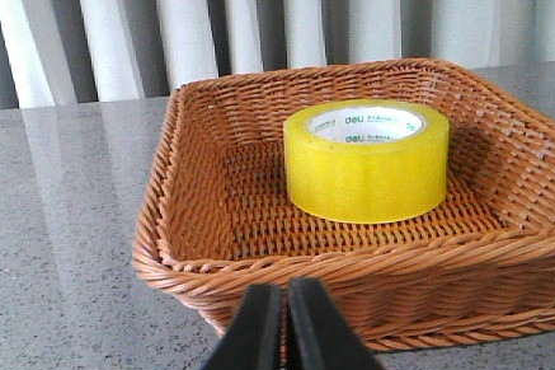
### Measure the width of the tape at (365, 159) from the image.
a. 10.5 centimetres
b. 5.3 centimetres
a

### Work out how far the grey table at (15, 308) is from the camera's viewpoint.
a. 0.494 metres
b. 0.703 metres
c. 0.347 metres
c

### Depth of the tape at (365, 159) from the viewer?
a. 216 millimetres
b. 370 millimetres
b

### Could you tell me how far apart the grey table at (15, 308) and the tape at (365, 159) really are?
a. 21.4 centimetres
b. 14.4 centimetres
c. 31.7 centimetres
a

